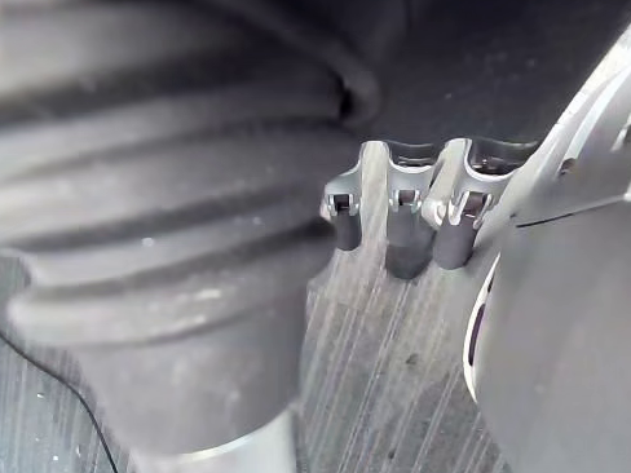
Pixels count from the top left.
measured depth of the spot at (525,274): 17 centimetres
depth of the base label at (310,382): no base label in view
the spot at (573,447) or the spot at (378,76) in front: the spot at (378,76)
